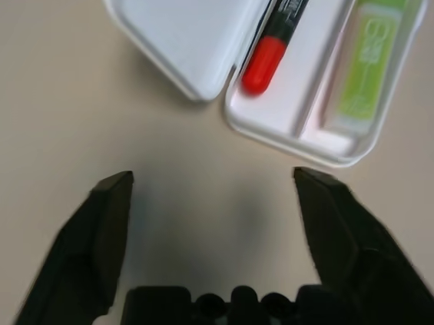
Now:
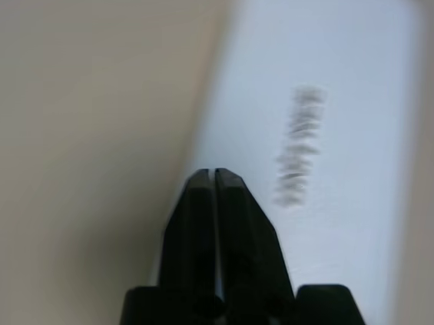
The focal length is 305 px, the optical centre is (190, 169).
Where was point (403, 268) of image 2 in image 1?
[422, 81]
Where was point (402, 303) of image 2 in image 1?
[415, 103]
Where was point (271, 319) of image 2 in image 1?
on the gripper
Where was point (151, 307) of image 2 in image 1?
on the gripper
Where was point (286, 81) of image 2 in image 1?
out of view
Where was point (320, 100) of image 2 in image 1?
out of view
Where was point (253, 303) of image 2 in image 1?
on the gripper
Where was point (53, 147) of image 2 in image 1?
out of view
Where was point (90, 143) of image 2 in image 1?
out of view
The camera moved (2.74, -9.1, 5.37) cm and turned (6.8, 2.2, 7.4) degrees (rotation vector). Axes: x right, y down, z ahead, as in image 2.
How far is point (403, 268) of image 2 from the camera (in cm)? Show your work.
Match in image 1: (422, 81)
Lens distortion: small
With the camera's turn undone = (422, 81) rotated by (-6.8, -2.2, -7.4) degrees = (387, 94)
Disparity in y = 94 - 268 = -174 px
Pixels from centre = 94 - 169 = -75 px
Depth = (focal length × move down - pixels from centre × move ahead) / disparity = (305 × (-9.1) - (-75) × 5.37) / (-174) = (-2775.5 - (-402.75)) / (-174) = -2372.75 / (-174) = 13.6 cm
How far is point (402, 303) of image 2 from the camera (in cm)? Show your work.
Match in image 1: (415, 103)
Lens distortion: small
With the camera's turn undone = (415, 103) rotated by (-6.8, -2.2, -7.4) degrees = (385, 115)
Disparity in y = 115 - 303 = -188 px
Pixels from centre = 115 - 169 = -54 px
Depth = (focal length × move down - pixels from centre × move ahead) / disparity = (305 × (-9.1) - (-54) × 5.37) / (-188) = (-2775.5 - (-289.98)) / (-188) = -2485.52 / (-188) = 13.2 cm
